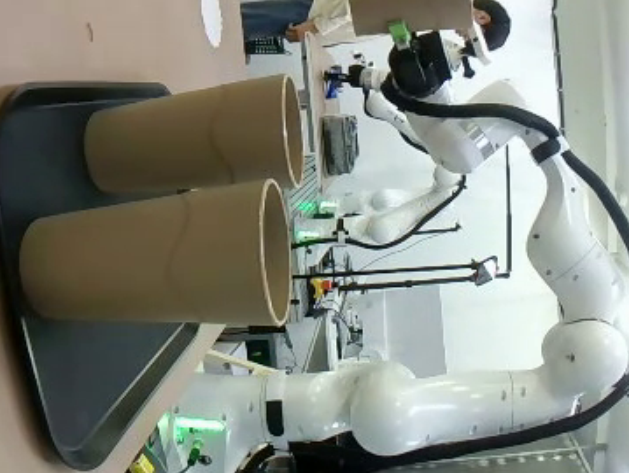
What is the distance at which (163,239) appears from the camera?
0.342 m

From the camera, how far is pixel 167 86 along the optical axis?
66.4 cm

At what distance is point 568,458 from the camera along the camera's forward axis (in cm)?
371.7

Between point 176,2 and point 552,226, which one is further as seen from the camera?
point 552,226

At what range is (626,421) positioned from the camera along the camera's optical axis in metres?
3.477

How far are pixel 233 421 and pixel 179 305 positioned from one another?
2.054ft

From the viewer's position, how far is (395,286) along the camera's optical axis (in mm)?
2626

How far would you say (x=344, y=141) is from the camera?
2.485 m

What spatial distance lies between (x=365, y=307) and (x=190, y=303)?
90.69 inches

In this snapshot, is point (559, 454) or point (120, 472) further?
point (559, 454)

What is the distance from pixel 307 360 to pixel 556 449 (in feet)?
7.140

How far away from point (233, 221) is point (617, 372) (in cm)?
72.4

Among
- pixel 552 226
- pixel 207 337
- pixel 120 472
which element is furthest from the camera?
pixel 552 226

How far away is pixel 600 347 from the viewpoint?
836mm

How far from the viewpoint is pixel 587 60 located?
4.066 m

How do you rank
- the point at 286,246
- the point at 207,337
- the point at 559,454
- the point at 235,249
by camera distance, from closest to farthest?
the point at 235,249 < the point at 286,246 < the point at 207,337 < the point at 559,454

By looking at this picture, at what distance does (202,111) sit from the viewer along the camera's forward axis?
43.4cm

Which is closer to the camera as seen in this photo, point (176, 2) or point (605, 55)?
point (176, 2)

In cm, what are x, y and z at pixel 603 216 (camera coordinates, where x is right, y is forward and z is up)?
(198.5, 406.6, 16.1)

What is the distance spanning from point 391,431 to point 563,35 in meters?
3.964

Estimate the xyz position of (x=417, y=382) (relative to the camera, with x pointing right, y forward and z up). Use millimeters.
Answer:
(150, 892, -210)

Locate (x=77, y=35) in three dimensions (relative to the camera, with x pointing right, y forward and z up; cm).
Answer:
(-18.3, 45.6, 15.8)

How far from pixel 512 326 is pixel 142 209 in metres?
3.729
